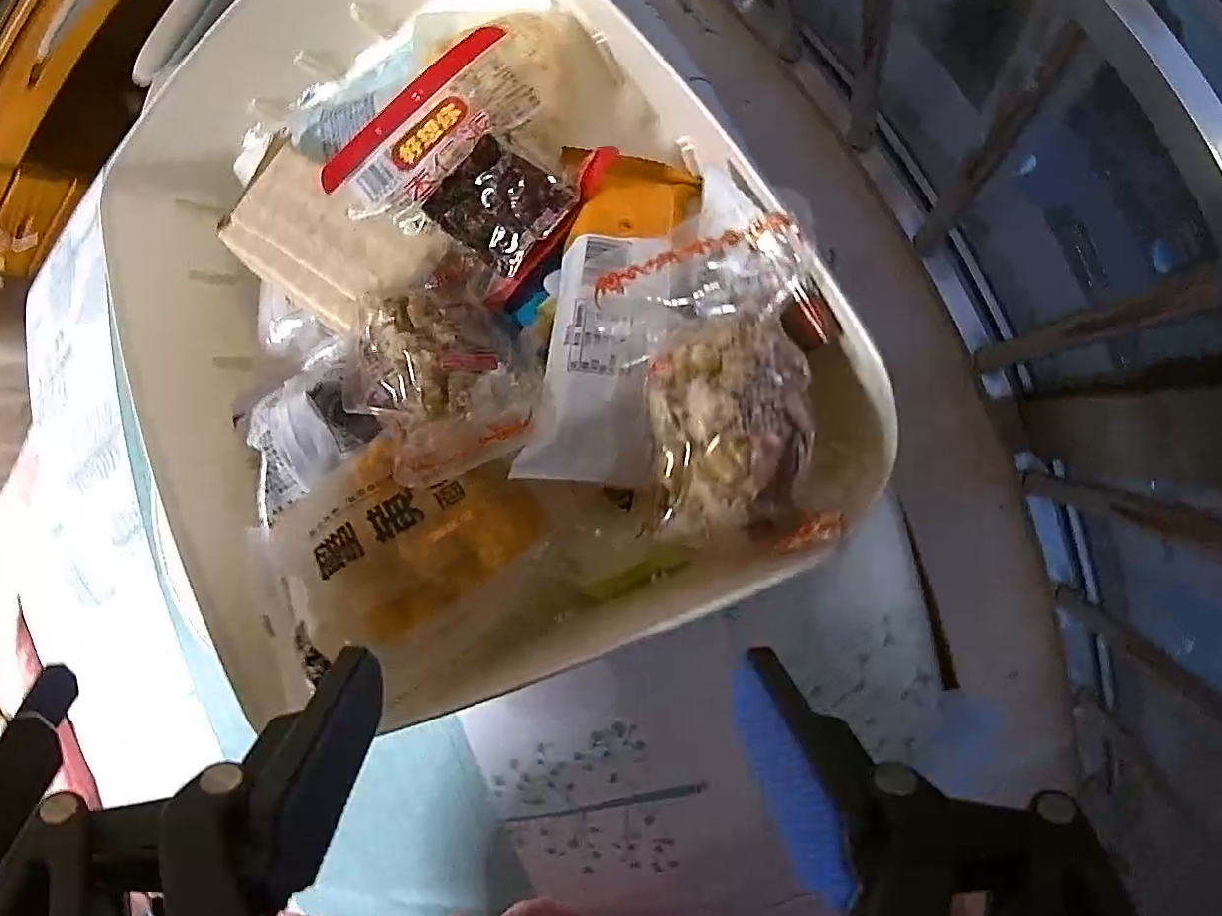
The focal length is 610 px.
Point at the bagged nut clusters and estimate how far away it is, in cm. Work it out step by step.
Pixel: (729, 419)
Opposite edges: (722, 315), (743, 528)
Size in the image = sqrt((743 - 722)^2 + (528 - 315)^2) = 214 px
True size: about 4.9 cm
Depth = focal length * true size / size in the image = 610 * 4.9 / 214 = 14.0 cm
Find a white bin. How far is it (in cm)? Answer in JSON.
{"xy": [158, 369], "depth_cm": 23.1}
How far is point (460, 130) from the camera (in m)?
0.167
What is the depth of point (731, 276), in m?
0.134
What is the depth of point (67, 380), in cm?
40.8
